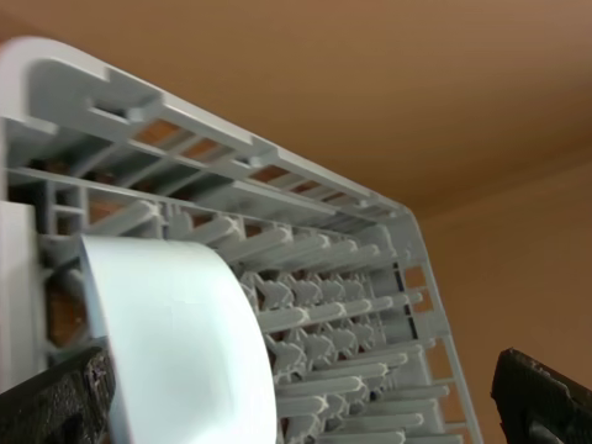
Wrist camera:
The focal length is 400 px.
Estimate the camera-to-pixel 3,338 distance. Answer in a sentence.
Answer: From the viewpoint of this photo, pixel 3,338 is 4.2 in away.
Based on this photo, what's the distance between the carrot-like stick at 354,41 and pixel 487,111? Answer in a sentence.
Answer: I can't answer that: there isn't a carrot-like stick in the photo.
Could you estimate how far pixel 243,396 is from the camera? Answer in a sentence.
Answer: The camera sees pixel 243,396 at a depth of 4.8 in.
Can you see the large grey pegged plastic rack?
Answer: yes
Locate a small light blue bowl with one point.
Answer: 178,339
